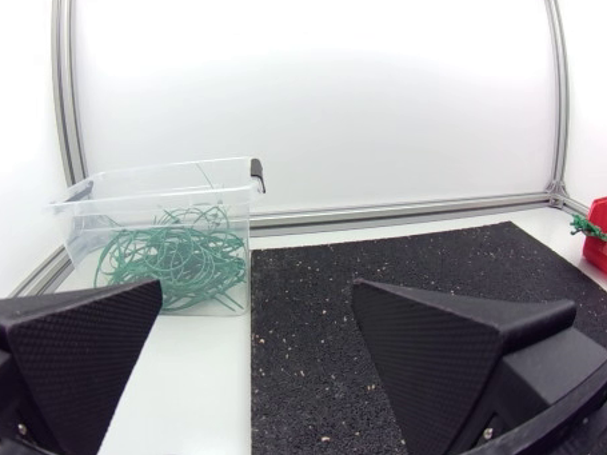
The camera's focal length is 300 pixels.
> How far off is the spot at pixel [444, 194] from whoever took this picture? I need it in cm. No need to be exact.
69 centimetres.
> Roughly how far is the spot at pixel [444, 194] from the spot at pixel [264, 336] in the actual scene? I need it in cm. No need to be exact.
58 centimetres.
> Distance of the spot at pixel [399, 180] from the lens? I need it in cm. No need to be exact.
66 centimetres.
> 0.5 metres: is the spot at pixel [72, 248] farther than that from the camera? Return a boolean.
False
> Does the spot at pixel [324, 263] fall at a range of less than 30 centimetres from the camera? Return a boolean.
False
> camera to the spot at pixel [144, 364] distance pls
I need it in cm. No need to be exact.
28 centimetres.
